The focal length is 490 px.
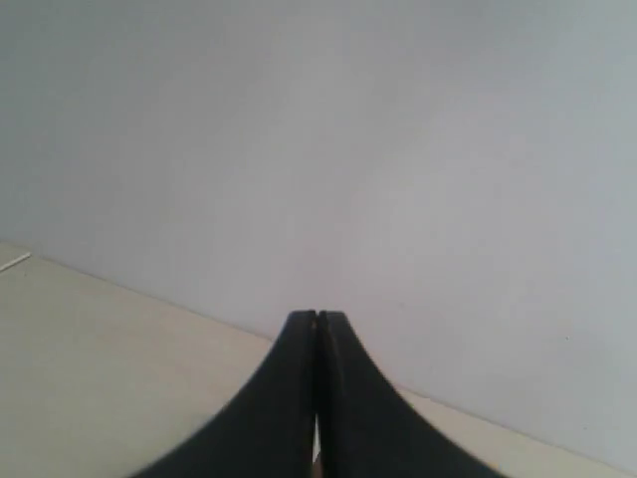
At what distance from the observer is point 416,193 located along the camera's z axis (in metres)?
0.632

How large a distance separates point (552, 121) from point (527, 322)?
273mm

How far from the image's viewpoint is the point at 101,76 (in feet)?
2.016

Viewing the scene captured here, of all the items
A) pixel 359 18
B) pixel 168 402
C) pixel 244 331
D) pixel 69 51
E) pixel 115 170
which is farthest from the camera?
pixel 244 331

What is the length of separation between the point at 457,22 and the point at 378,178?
0.660 feet

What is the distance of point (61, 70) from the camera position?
61.6 centimetres

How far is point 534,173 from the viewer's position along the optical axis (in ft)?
2.000

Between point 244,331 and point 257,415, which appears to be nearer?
point 257,415

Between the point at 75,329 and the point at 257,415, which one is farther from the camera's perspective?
the point at 75,329

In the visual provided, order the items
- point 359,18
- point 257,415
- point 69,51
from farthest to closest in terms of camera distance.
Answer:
point 69,51
point 359,18
point 257,415

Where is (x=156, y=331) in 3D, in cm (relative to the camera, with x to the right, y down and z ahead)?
(-20.8, 14.9, 64.0)

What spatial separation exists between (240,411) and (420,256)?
0.607 m

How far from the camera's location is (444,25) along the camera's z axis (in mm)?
560

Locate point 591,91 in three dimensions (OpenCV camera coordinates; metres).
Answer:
(0.317, -0.145, 0.572)

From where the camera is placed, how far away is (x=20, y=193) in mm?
679

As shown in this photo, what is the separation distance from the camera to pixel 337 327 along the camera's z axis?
0.107 meters

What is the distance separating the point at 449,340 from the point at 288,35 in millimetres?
463

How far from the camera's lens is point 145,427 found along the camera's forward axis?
1.588 feet

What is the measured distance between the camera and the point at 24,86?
0.628 metres

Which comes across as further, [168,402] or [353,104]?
[353,104]

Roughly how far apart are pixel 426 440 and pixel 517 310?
2.189ft

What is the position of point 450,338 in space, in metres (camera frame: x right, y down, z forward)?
(0.189, 0.172, 0.698)

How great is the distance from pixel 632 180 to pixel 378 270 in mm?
329
